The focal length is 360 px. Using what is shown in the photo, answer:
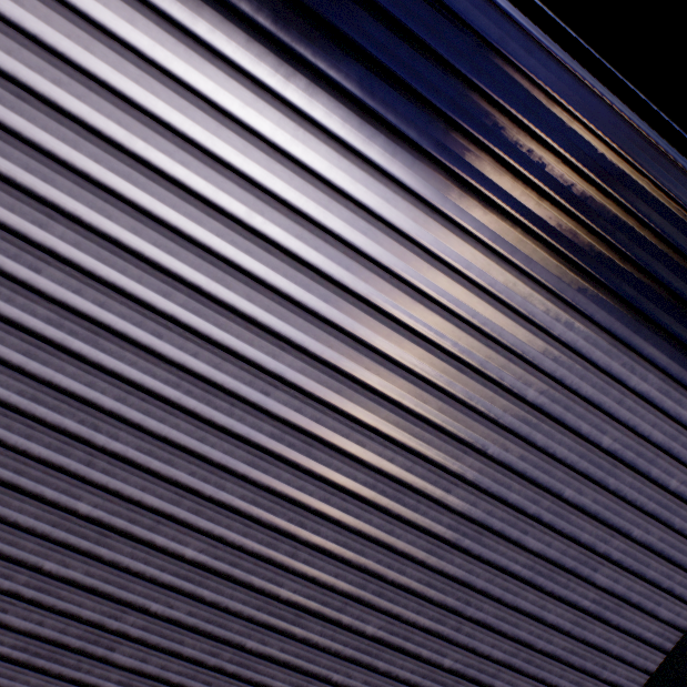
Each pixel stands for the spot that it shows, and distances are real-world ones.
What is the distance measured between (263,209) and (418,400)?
901mm

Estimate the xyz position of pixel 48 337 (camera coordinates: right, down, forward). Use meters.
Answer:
(-1.00, -0.02, 1.21)

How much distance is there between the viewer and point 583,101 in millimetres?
1252

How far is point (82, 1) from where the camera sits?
105cm

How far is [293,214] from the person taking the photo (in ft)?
3.98

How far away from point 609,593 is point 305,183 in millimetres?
2236

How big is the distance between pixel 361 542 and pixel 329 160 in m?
1.47

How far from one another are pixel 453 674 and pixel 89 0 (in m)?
2.90

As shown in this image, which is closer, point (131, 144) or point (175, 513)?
point (131, 144)

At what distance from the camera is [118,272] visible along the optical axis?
119 centimetres

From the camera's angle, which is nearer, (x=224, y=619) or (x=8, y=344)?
(x=8, y=344)

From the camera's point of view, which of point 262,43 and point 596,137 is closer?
point 262,43

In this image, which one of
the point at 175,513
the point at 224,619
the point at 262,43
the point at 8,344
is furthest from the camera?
the point at 224,619

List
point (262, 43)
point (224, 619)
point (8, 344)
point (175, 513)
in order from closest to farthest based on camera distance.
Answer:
point (262, 43) → point (8, 344) → point (175, 513) → point (224, 619)

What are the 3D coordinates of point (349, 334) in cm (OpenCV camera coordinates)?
(2, -3, 131)

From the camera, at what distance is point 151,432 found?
1.31 metres

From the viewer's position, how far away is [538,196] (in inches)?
50.6

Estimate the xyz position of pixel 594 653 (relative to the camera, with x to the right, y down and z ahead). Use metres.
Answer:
(1.21, 1.49, 1.72)

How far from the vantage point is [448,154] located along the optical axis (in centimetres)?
123

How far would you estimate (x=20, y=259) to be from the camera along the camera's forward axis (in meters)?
1.16

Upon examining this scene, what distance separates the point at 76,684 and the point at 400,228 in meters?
2.21

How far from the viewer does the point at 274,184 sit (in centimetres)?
119

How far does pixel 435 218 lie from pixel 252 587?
1617mm
